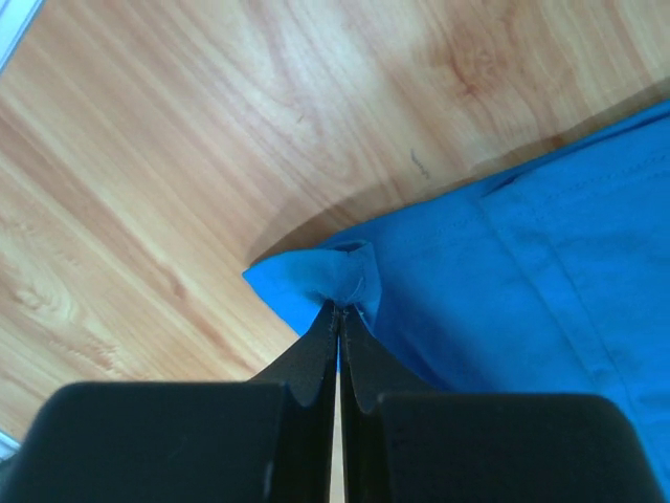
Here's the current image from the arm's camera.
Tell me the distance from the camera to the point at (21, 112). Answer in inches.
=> 6.7
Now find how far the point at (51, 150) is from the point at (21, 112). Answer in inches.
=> 0.7
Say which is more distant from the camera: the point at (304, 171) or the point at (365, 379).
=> point at (304, 171)
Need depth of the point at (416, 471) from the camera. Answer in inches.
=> 1.2
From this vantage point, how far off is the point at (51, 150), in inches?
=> 7.0
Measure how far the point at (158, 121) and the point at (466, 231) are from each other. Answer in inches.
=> 5.1
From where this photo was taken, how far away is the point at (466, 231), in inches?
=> 6.4
